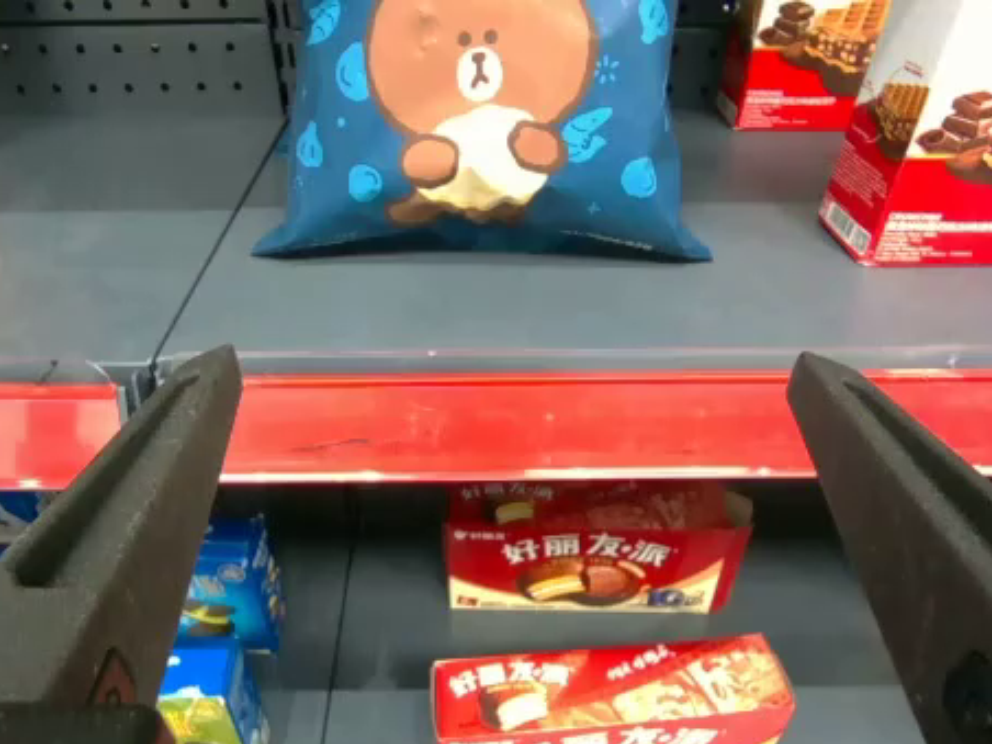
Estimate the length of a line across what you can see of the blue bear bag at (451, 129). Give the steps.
Real span ~ 16.4 cm
Opposite edges: (290, 129), (670, 129)
Apparent span = 670 - 290 = 380 px
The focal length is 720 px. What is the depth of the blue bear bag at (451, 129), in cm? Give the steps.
Depth = focal length * real span / apparent span = 720 * 16.4 / 380 = 31.1 cm
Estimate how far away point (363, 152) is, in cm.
29.5
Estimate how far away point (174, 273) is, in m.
0.33
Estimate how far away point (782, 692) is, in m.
0.49
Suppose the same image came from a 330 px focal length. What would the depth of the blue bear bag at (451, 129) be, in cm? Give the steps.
Depth = focal length * real span / apparent span = 330 * 16.4 / 380 = 14.2 cm
